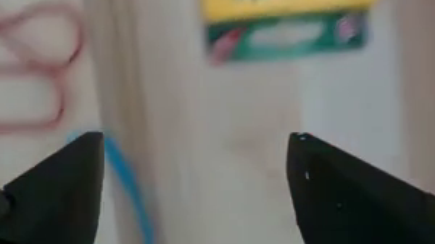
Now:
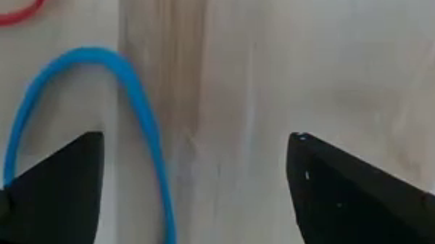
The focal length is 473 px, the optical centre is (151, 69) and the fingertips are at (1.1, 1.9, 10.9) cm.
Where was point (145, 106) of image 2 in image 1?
[122, 161]
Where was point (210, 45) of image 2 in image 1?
[151, 124]
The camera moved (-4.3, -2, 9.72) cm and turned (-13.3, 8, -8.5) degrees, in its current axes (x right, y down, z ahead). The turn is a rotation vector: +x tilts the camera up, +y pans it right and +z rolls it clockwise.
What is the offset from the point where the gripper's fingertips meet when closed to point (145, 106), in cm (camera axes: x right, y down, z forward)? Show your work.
In image 1: (122, 161)
Lens distortion: small
Without the rotation = (122, 161) rotated by (13.3, -8, 8.5) degrees = (50, 41)
Shift in x = 50 - 145 = -95 px
Pixels from centre = 50 - 151 = -101 px
Depth = (focal length · move right - pixels from centre · move ahead) / shift = (473 · (-4.3) - (-101) · 9.72) / (-95) = (-2033.9 - (-981.72)) / (-95) = -1052.18 / (-95) = 11.1 cm
Right of the camera = (x - centre x) · depth / focal length = (145 - 151) · 11.1 / 473 = -0.1 cm
Down from the camera = (y - centre y) · depth / focal length = (106 - 69) · 11.1 / 473 = 0.9 cm
Offset = (right, down, depth) - fingertips = (-0.1, 0.9, 11.1) - (1.1, 1.9, 10.9) = (-1.2, -1.0, 0.2) cm
Would closing now pinch that exact spot? maybe
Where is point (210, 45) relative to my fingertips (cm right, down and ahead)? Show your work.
In image 1: (151, 124)
Lens distortion: small
Without the rotation = (151, 124) rotated by (13.3, -8, 8.5) degrees = (84, 8)
Shift in x = 84 - 210 = -126 px
Pixels from centre = 84 - 151 = -67 px
Depth = (focal length · move right - pixels from centre · move ahead) / shift = (473 · (-4.3) - (-67) · 9.72) / (-126) = (-2033.9 - (-651.24)) / (-126) = -1382.66 / (-126) = 11.0 cm
Right of the camera = (x - centre x) · depth / focal length = (210 - 151) · 11.0 / 473 = 1.4 cm
Down from the camera = (y - centre y) · depth / focal length = (45 - 69) · 11.0 / 473 = -0.6 cm
Offset = (right, down, depth) - fingertips = (1.4, -0.6, 11.0) - (1.1, 1.9, 10.9) = (0.3, -2.5, 0.1) cm
Would closing now pinch that exact spot? no
